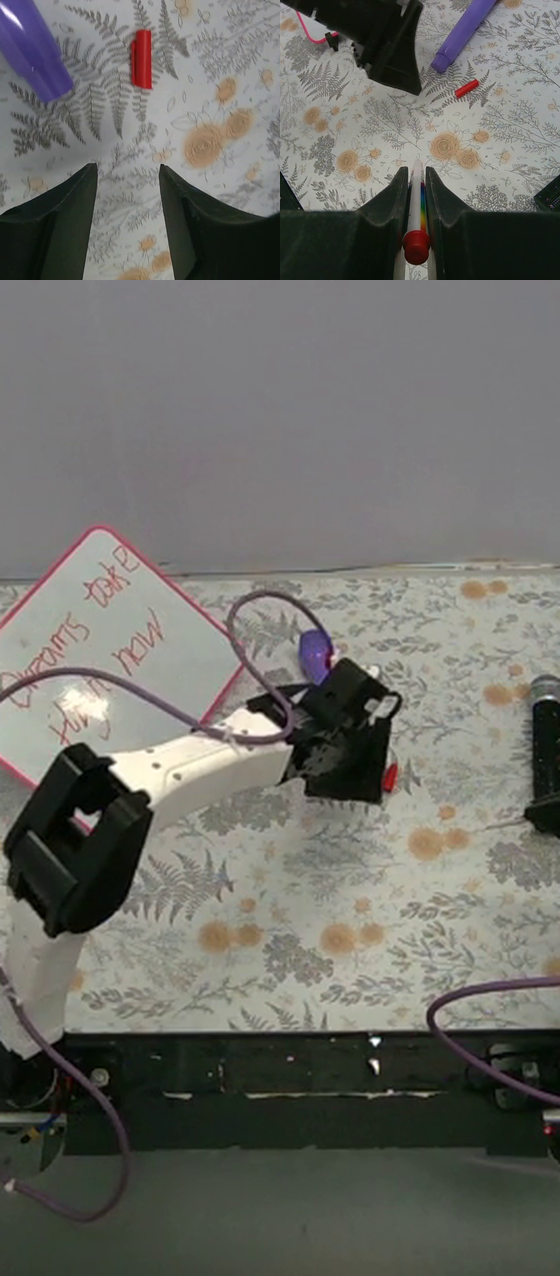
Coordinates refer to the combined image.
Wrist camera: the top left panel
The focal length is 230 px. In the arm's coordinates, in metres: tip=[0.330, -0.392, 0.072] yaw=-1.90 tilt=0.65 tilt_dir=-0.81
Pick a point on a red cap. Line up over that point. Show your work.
Red cap: pixel (142, 51)
Going straight down, the gripper lands at: (110, 147)
Error right in the picture ~ 0.021 m
Error up in the picture ~ 0.075 m
Picture right, in the arm's axes = (cos(yaw), sin(yaw)) = (cos(-1.90), sin(-1.90)) = (-0.323, -0.946)
Picture up, in the arm's axes = (-sin(yaw), cos(yaw)) = (0.946, -0.323)
Move = error right * picture right + error up * picture up = 0.021 * (-0.323, -0.946) + 0.075 * (0.946, -0.323) = (0.064, -0.044) m
Target = tip + move = (0.330, -0.392) + (0.064, -0.044) = (0.394, -0.436) m
Length of the move = sqrt(0.064**2 + (-0.044)**2) = 0.078 m
Lined up to begin with (within 0.02 m)? 0.078 >= 0.02, so no
